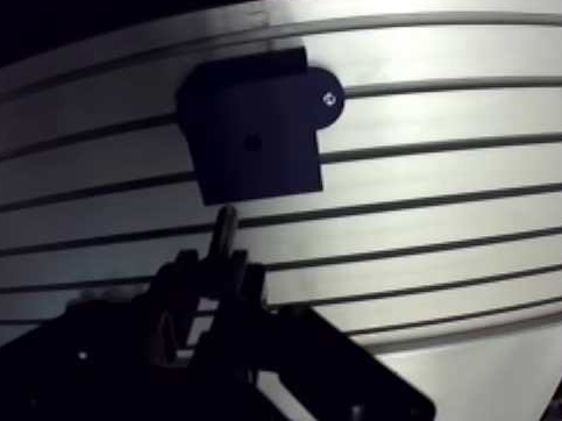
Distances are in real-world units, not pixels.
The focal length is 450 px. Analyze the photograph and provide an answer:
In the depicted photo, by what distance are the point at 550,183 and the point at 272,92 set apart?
26.5 centimetres

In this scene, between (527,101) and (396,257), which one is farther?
(396,257)

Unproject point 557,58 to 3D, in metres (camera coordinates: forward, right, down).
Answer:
(0.280, 0.211, -0.119)

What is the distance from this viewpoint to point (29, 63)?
289 millimetres

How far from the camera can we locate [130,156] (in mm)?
334

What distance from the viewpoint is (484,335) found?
439mm

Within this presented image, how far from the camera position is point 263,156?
258mm

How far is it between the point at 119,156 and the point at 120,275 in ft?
0.417

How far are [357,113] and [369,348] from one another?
0.263 metres

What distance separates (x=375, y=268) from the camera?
0.393 meters

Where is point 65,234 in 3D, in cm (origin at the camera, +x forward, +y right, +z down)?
(37.7, -19.8, 2.1)

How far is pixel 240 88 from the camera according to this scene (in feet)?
0.772

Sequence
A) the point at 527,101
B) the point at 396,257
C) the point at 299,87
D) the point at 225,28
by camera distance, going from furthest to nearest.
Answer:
the point at 396,257
the point at 527,101
the point at 225,28
the point at 299,87

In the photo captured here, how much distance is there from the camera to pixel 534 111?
30.5 centimetres

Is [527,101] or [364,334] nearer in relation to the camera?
[527,101]

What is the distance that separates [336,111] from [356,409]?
0.783 feet

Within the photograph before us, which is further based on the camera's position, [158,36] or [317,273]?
[317,273]

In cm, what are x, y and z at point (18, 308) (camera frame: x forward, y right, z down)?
(43.6, -30.1, 10.9)

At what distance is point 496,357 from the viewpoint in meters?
0.455

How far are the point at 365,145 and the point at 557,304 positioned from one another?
30.9 cm

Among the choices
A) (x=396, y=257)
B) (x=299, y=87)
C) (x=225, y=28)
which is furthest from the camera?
(x=396, y=257)

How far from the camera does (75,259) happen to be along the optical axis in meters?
0.393

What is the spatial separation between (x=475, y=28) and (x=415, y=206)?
0.504 ft
